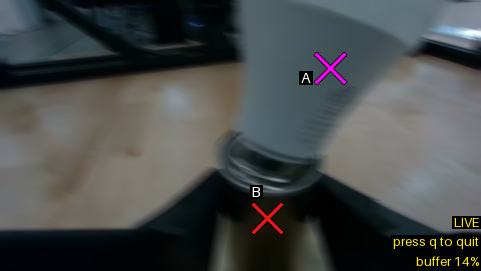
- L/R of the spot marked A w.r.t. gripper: right
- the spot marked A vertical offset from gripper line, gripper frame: up by 5 cm
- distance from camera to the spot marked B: 9 cm
